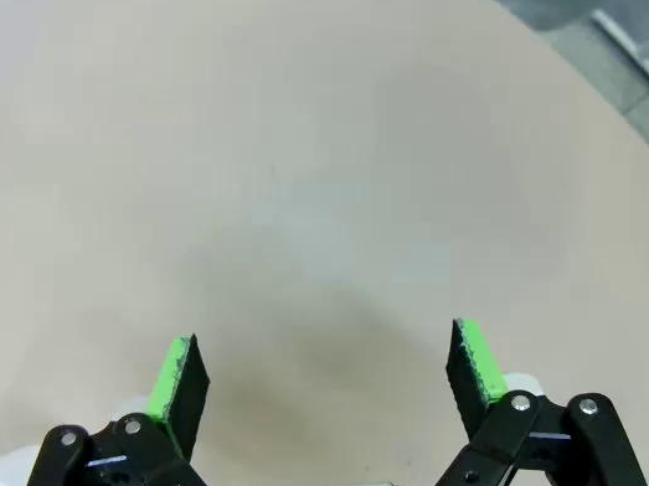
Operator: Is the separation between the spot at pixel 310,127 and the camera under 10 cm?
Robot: No
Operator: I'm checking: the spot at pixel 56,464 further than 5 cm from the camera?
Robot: Yes
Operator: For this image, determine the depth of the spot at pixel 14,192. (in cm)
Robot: 22.3 cm
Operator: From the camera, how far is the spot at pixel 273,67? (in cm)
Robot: 25.5 cm
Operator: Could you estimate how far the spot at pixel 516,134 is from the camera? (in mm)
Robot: 278 mm
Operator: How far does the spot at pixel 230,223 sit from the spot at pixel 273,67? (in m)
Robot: 0.098 m
